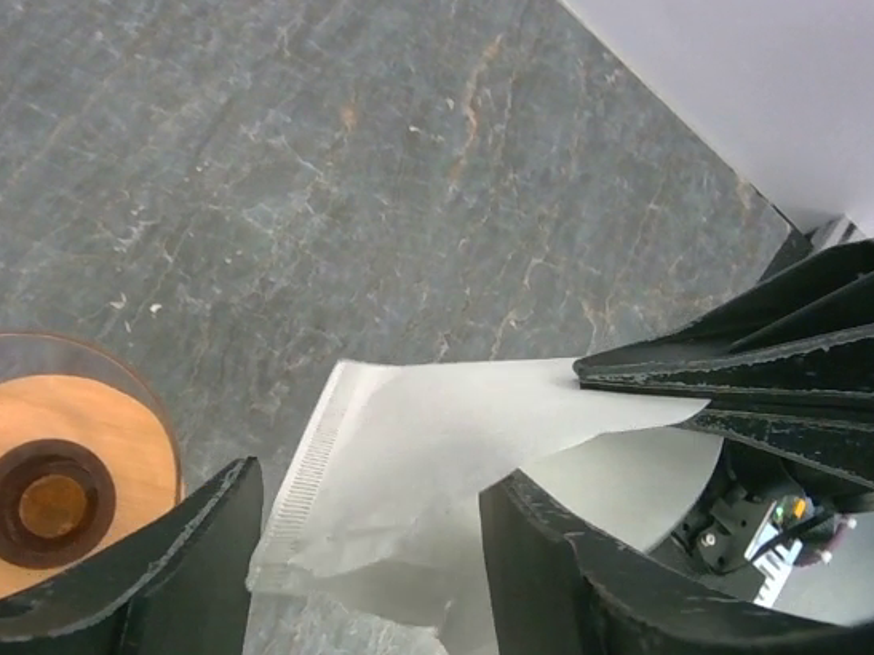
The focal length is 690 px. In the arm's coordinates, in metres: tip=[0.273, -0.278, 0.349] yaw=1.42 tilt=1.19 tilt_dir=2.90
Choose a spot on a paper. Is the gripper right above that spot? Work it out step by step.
Paper: pixel (421, 432)
Spot straight below the gripper: (357, 480)
Error right in the picture ≈ 0.015 m
Error up in the picture ≈ 0.013 m
Picture right, in the arm's axes = (cos(yaw), sin(yaw)) = (cos(1.42), sin(1.42)) = (0.150, 0.989)
Picture up, in the arm's axes = (-sin(yaw), cos(yaw)) = (-0.989, 0.150)
Move = error right × picture right + error up × picture up = 0.015 × (0.150, 0.989) + 0.013 × (-0.989, 0.150) = (-0.011, 0.017) m
New position = tip + move = (0.273, -0.278) + (-0.011, 0.017) = (0.262, -0.261) m
Length of the move = √((-0.011)² + 0.017²) = 0.02025 m
Lined up (within 0.02 m)? 0.02025 ≥ 0.02, so no
